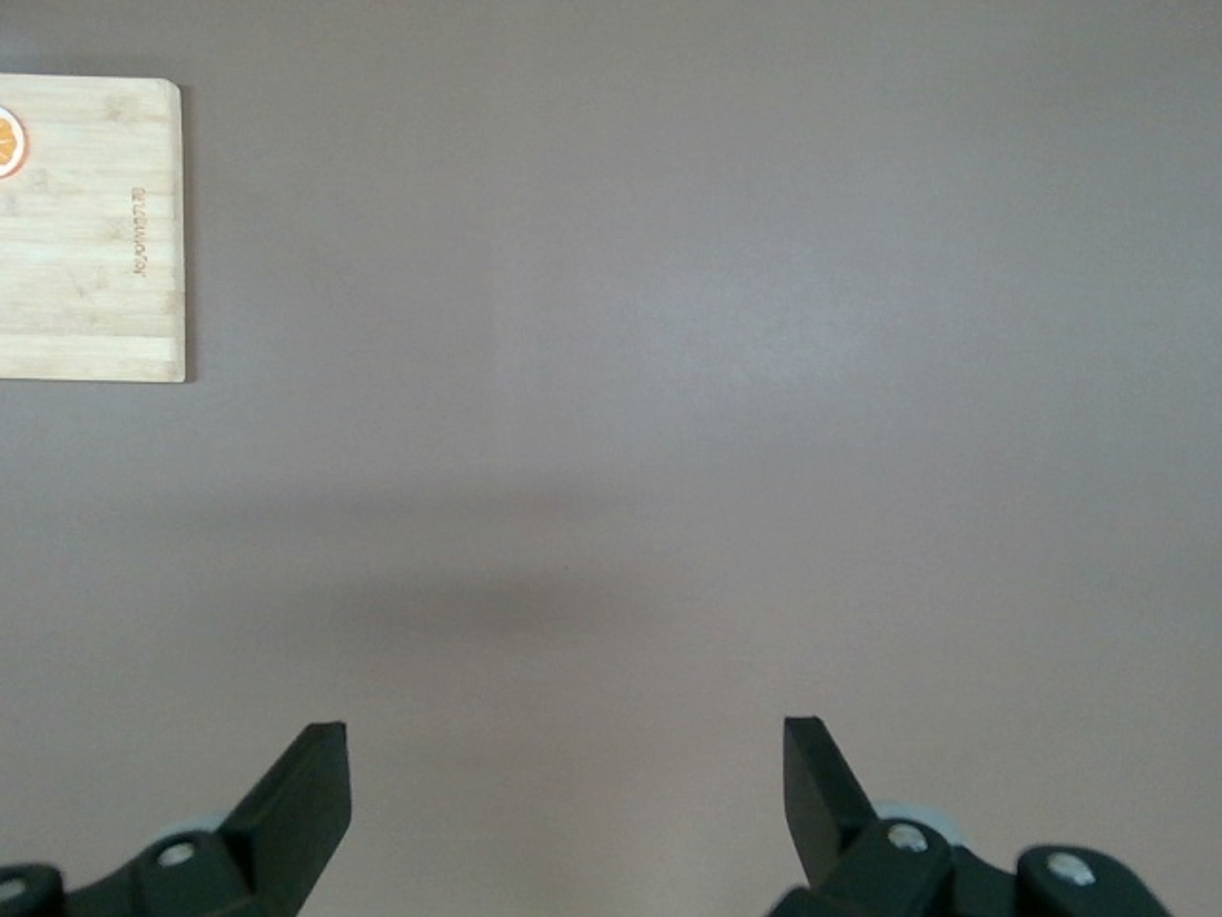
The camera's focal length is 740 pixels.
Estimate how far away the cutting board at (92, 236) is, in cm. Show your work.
True span ~ 23.7 cm
Edge pixels: (92, 79), (92, 379)
Span in pixels = 379 - 79 = 300 px
Distance = focal length * true span / span in pixels = 740 * 23.7 / 300 = 58.5 cm
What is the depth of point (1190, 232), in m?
0.588
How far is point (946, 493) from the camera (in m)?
0.612
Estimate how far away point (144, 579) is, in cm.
63.3
